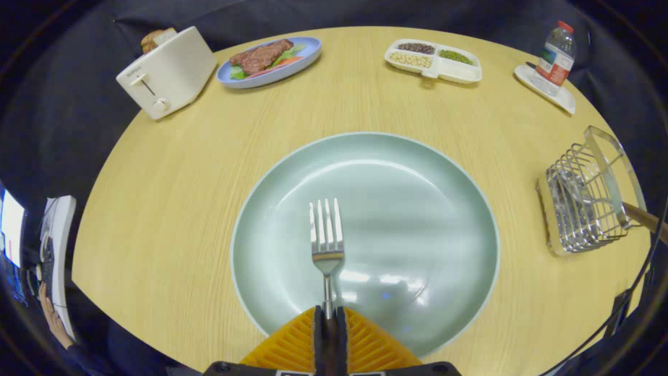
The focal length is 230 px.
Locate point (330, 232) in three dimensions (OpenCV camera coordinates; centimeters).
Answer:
(-0.3, 4.0, 18.1)

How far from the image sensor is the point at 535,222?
16.6 cm

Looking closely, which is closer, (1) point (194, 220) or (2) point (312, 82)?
(1) point (194, 220)

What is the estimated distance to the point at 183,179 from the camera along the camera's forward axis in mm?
257

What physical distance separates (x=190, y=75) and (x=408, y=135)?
0.394 meters

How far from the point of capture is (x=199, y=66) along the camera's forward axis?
346mm

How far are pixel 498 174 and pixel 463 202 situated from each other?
0.080 meters

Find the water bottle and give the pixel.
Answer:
(555, 56)

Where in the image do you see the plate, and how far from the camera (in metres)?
[448, 233], 0.168 metres

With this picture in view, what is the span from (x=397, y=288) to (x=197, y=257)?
7.69 inches

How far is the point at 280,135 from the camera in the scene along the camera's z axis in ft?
0.878

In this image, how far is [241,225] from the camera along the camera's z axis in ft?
0.566

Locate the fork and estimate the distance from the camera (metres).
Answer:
(327,237), 0.179 metres

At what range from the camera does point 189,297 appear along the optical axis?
0.177 meters

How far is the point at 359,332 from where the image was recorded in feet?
0.324

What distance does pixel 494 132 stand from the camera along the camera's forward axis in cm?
23.2

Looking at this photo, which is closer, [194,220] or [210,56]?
[194,220]

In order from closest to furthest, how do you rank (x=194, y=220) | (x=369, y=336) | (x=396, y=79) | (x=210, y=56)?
(x=369, y=336) < (x=194, y=220) < (x=396, y=79) < (x=210, y=56)

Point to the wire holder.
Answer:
(582, 201)

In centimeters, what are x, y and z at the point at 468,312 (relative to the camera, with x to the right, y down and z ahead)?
(9.4, 9.7, 12.0)

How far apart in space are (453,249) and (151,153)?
45.2 cm
